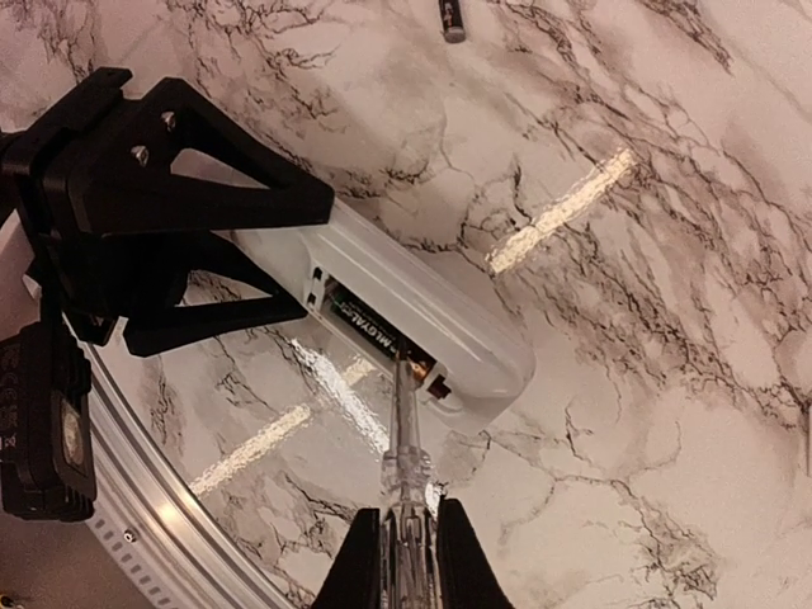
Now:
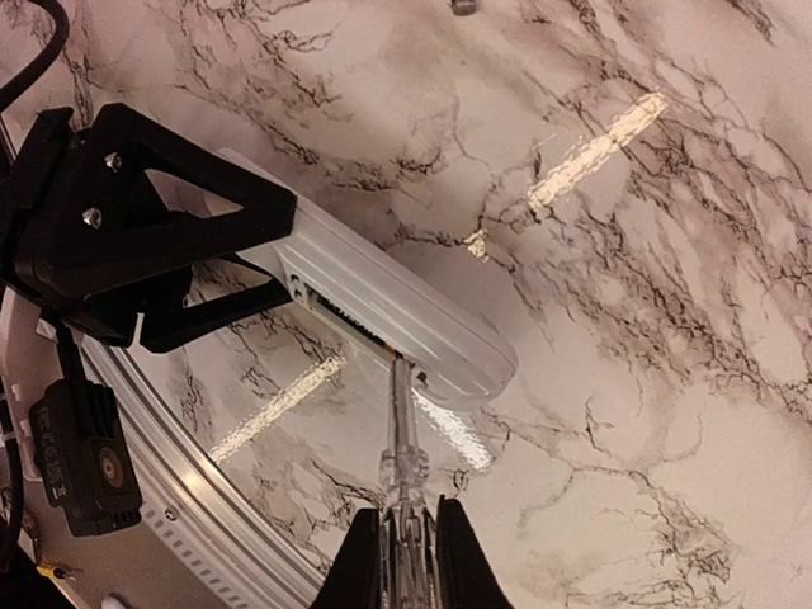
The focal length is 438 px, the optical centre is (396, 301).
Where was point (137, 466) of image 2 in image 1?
[98, 480]
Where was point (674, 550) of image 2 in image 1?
[659, 564]
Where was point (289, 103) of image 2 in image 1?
[287, 114]
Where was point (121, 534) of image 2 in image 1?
[75, 559]
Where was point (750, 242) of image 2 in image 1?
[716, 250]
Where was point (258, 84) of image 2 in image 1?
[258, 95]
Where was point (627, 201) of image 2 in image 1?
[600, 211]
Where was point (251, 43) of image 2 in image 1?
[255, 58]
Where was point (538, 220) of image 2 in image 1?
[518, 228]
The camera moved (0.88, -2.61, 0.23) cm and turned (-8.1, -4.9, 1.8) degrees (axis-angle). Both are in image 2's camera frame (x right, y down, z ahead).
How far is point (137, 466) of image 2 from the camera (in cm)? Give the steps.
In image 1: (98, 480)
Lens distortion: too large to triangulate
Depth by eye ≈ 27.1 cm
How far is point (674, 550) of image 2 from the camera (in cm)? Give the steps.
In image 1: (659, 564)
Lens distortion: too large to triangulate
Depth by eye ≈ 18.9 cm
